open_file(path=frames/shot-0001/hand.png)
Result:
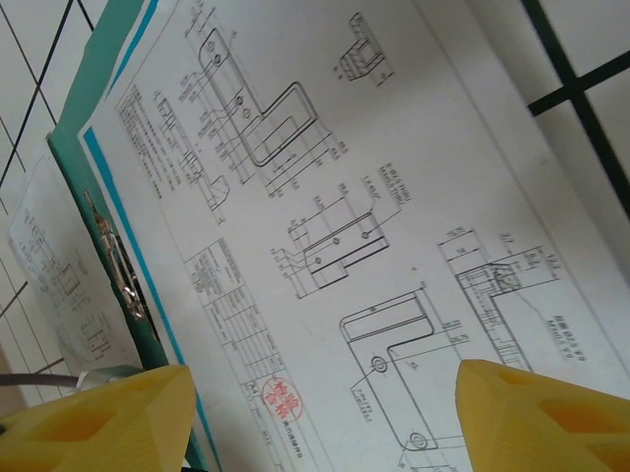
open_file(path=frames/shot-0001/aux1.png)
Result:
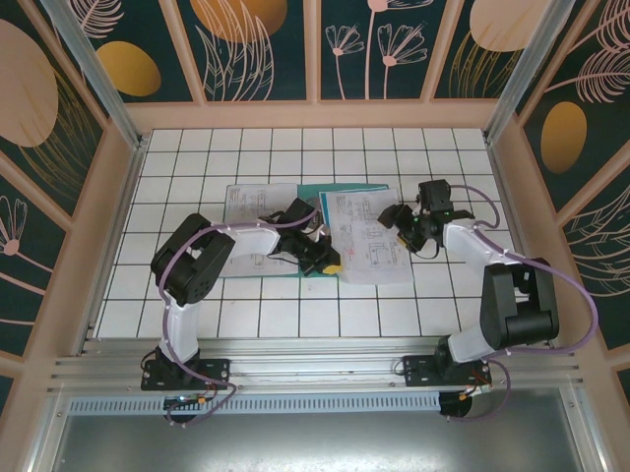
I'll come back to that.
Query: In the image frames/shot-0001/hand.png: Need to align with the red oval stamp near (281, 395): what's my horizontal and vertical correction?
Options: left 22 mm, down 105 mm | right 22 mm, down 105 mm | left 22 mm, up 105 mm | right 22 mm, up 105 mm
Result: left 22 mm, down 105 mm
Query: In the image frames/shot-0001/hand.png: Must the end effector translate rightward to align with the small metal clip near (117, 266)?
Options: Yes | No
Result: No
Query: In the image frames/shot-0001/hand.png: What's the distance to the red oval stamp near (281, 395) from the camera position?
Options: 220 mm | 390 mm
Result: 220 mm
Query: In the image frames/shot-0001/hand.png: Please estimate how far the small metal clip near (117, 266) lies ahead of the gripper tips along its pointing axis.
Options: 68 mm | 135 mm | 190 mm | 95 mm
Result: 190 mm
